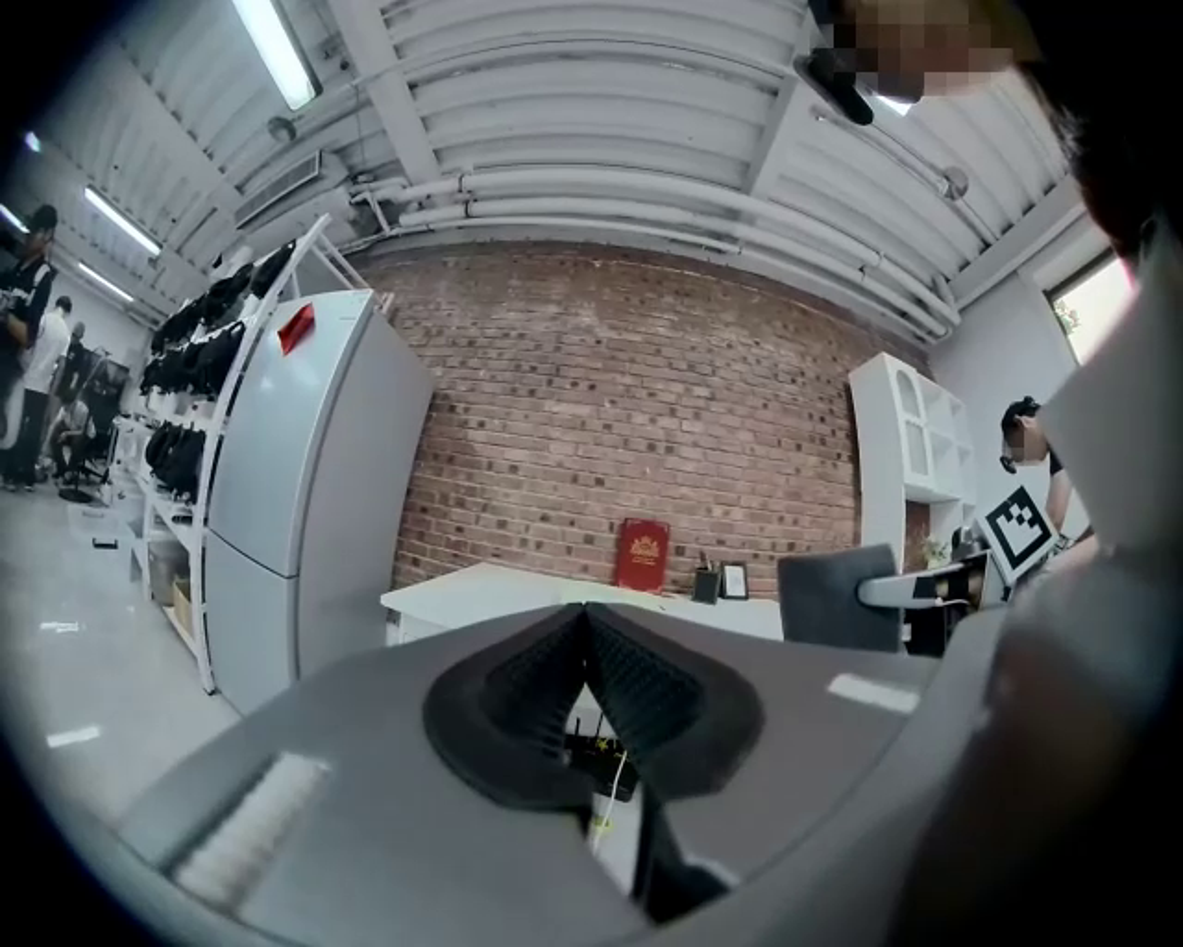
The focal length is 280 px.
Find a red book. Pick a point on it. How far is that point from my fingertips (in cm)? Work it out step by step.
Where the fingertips would meet: at (605, 596), depth ≈ 11.0 cm
Red book: at (644, 555), depth ≈ 102.0 cm
Ahead = object depth − fingertip depth = 102.0 − 11.0 = 91.0 cm
Right of the fingertips ≈ 21.4 cm
Down from the fingertips ≈ 28.0 cm
Total distance = √(ahead² + right² + down²) = √(91.0² + 21.4² + 28.0²) = 97.6 cm
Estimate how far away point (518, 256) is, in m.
1.417
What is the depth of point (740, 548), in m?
1.088
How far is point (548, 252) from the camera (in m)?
1.423
